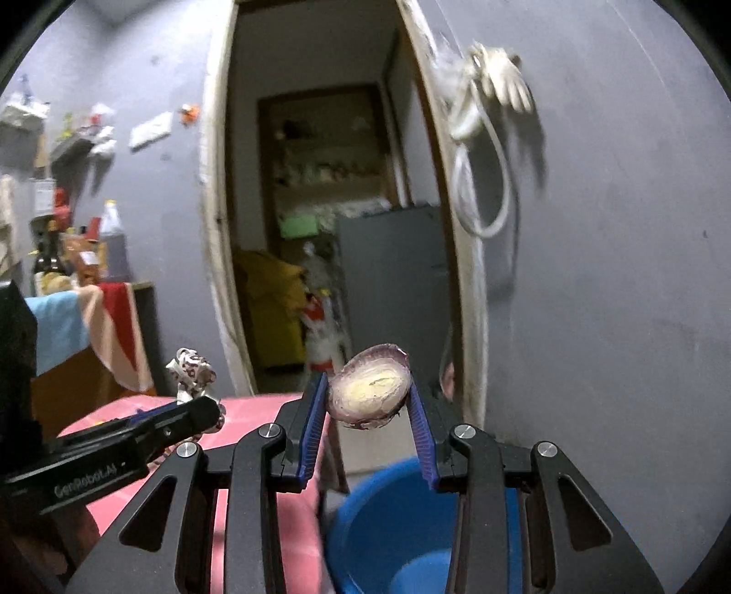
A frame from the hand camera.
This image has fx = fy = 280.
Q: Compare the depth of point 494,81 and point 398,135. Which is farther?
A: point 398,135
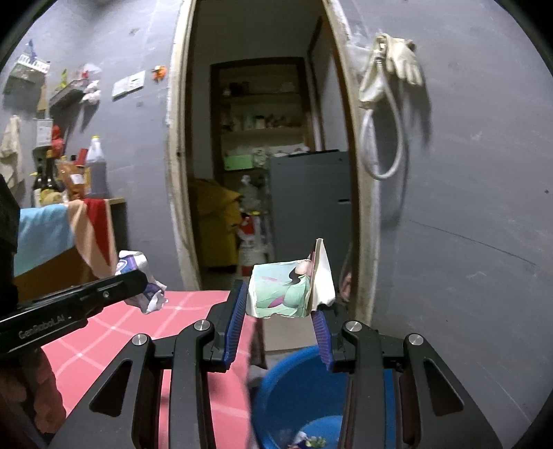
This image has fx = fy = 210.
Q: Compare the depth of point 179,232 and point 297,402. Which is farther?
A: point 179,232
